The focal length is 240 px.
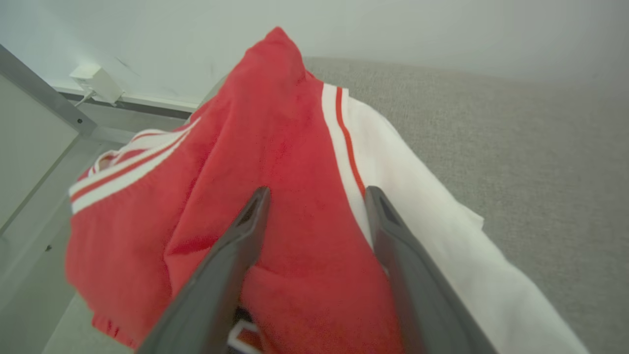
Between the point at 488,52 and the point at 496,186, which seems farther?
the point at 488,52

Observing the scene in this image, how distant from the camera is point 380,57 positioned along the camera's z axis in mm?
353

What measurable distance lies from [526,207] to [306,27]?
34.9cm

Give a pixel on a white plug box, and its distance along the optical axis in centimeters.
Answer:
(95,83), 54.3 centimeters

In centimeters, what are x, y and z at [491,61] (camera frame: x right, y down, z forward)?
(24.7, -17.5, 32.1)

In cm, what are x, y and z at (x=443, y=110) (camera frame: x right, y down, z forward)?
(11.2, -6.7, 20.3)

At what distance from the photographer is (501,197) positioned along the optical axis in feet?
0.494

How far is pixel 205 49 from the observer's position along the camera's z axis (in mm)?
411

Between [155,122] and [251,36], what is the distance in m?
0.406

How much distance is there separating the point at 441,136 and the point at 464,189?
0.164ft

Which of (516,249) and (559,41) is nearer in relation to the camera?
(516,249)

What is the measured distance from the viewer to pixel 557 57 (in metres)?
0.295

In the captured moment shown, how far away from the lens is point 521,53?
30.3 centimetres

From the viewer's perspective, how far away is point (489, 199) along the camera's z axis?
0.151 metres

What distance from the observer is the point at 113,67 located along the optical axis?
0.489 meters

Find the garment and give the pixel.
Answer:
(275, 162)

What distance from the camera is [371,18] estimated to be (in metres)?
0.315

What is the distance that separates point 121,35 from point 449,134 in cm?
57.6

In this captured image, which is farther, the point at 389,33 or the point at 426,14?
the point at 389,33
